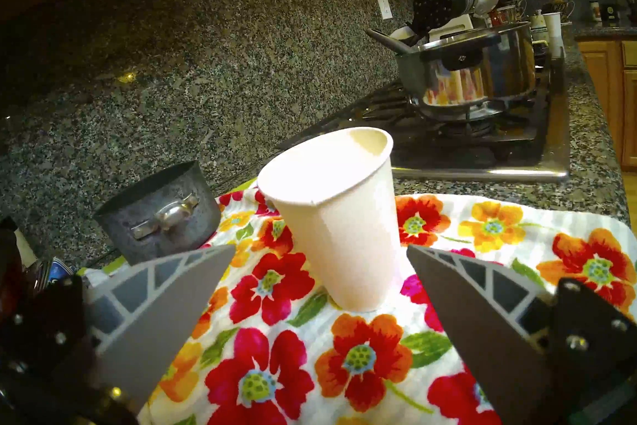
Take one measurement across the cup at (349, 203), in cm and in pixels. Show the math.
True span ≈ 10.9 cm
Edge pixels: (310, 139), (394, 276)
Span in the image = sqrt((394 - 310)^2 + (276 - 139)^2) = 161 px
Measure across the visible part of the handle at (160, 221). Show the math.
True span ≈ 8.6 cm
Edge pixels: (134, 237), (197, 199)
Span in the image = sqrt((197 - 134)^2 + (237 - 199)^2) = 74 px
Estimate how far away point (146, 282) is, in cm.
7.6
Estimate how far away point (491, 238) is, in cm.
19.6
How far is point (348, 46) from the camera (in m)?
0.828
